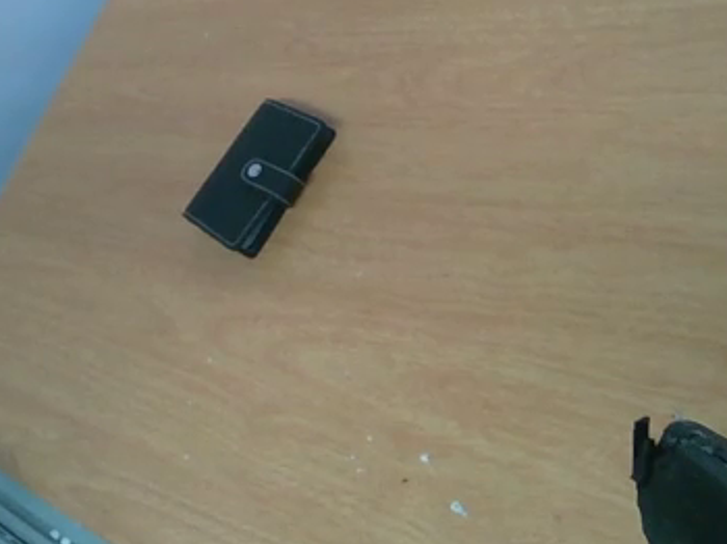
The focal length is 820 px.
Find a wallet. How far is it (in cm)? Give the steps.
Location: (256, 181)
Opposite edges: (217, 237), (306, 112)
Apparent size = sqrt((306 - 217)^2 + (237 - 112)^2) = 153 px
Actual size: about 10.3 cm
Distance = focal length * actual size / apparent size = 820 * 10.3 / 153 = 55.2 cm
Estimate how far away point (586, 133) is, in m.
0.437
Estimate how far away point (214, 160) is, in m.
0.623
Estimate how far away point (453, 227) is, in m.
0.460
